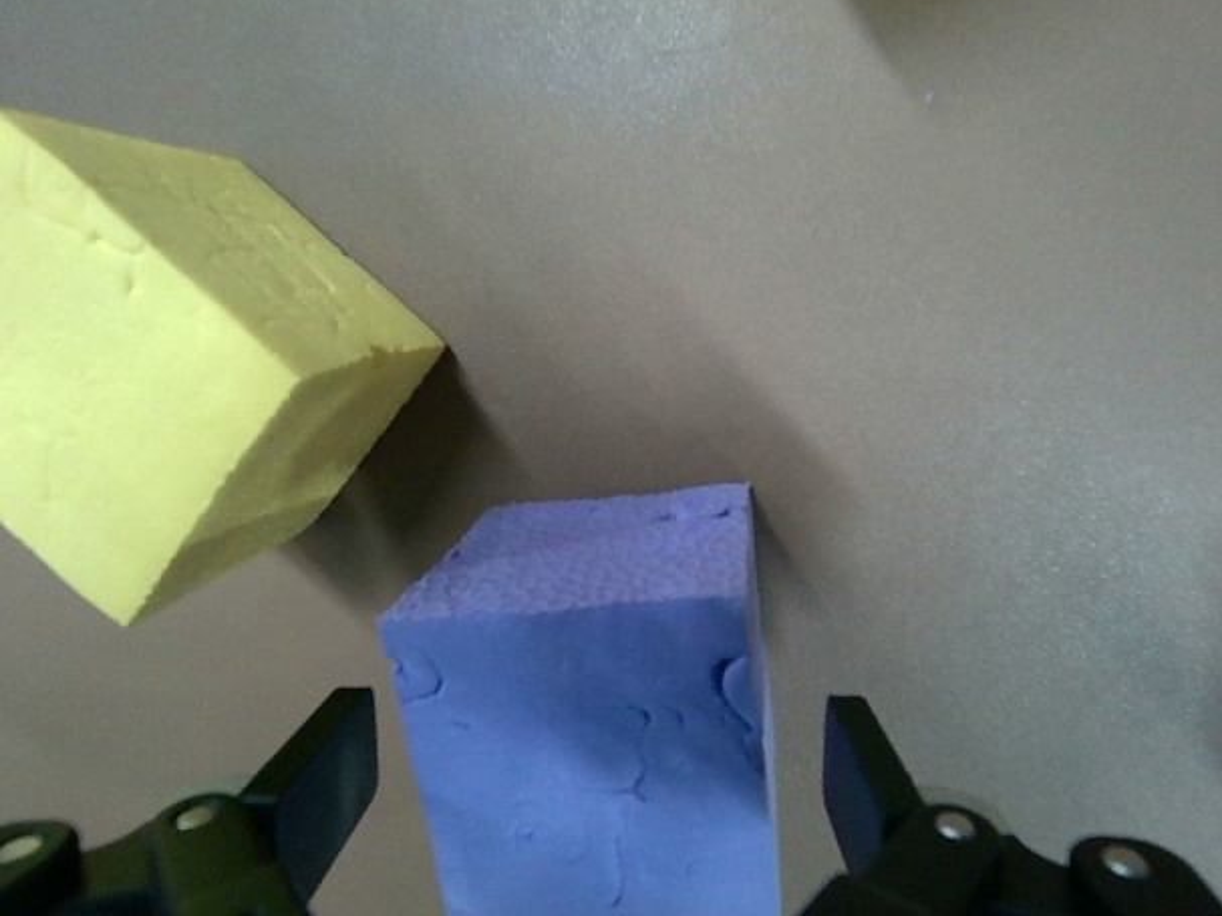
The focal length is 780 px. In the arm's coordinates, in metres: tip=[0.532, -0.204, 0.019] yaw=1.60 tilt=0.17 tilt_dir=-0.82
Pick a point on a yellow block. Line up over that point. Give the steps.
Yellow block: pixel (204, 367)
Where the gripper would land: (601, 736)
Gap right in the picture ≈ -0.053 m
Gap up in the picture ≈ 0.082 m
Picture right, in the arm's axes = (cos(yaw), sin(yaw)) = (cos(1.60), sin(1.60)) = (-0.029, 1.000)
Picture up, in the arm's axes = (-sin(yaw), cos(yaw)) = (-1.000, -0.029)
Move = gap right × picture right + gap up × picture up = -0.053 × (-0.029, 1.000) + 0.082 × (-1.000, -0.029) = (-0.080, -0.055) m
Target = tip + move = (0.532, -0.204) + (-0.080, -0.055) = (0.452, -0.259) m
Distance to move = √((-0.080)² + (-0.055)²) = 0.097 m
Lined up to begin with (within 0.02 m)? 0.097 ≥ 0.02, so no
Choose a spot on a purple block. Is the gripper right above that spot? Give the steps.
Purple block: pixel (578, 663)
Where the gripper would land: (601, 736)
Gap right in the picture ≈ 0.004 m
Gap up in the picture ≈ 0.035 m
Picture right, in the arm's axes = (cos(yaw), sin(yaw)) = (cos(1.60), sin(1.60)) = (-0.029, 1.000)
Picture up, in the arm's axes = (-sin(yaw), cos(yaw)) = (-1.000, -0.029)
Move = gap right × picture right + gap up × picture up = 0.004 × (-0.029, 1.000) + 0.035 × (-1.000, -0.029) = (-0.035, 0.003) m
Target = tip + move = (0.532, -0.204) + (-0.035, 0.003) = (0.497, -0.201) m
Distance to move = √((-0.035)² + 0.003²) = 0.035 m
Lined up (within 0.02 m)? 0.035 ≥ 0.02, so no
